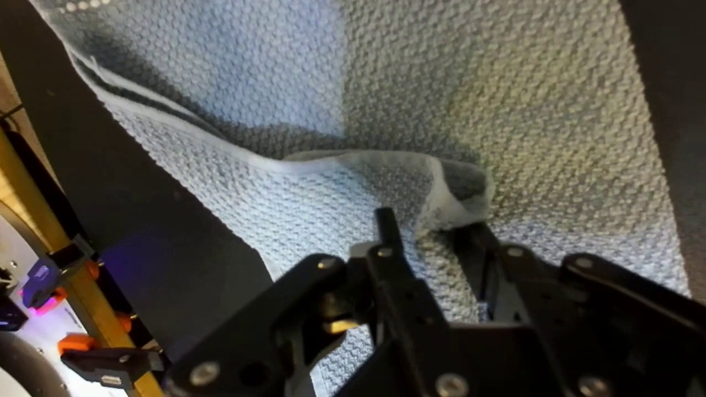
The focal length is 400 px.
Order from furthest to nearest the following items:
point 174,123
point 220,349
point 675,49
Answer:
point 174,123 → point 675,49 → point 220,349

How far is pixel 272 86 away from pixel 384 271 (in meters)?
0.104

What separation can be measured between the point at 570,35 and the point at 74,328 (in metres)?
0.404

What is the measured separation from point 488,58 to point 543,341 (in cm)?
10.6

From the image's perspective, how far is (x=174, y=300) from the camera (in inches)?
10.57

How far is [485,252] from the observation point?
136 millimetres

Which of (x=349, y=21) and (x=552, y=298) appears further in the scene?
(x=349, y=21)

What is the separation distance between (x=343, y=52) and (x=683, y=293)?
0.555 ft

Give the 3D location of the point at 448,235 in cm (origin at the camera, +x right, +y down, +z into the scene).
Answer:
(3.7, 1.5, 16.1)

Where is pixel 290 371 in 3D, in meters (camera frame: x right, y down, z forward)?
(-0.016, 0.042, 0.098)

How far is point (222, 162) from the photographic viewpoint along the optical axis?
0.183m

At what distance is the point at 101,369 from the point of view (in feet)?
0.960

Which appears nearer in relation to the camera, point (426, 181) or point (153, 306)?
point (426, 181)

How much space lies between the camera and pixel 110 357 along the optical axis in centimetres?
30.4

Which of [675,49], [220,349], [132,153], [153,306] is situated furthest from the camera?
[153,306]

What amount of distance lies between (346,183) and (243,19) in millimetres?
82

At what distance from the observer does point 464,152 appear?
164 millimetres

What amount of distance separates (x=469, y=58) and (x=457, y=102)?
1.7 cm

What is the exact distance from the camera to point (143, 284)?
10.75 inches

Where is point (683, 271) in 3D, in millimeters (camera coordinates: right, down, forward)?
(133, 29, 164)

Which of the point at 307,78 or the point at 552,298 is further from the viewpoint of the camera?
the point at 307,78

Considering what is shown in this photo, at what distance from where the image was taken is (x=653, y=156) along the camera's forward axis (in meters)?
0.151

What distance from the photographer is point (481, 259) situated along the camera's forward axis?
14.0cm
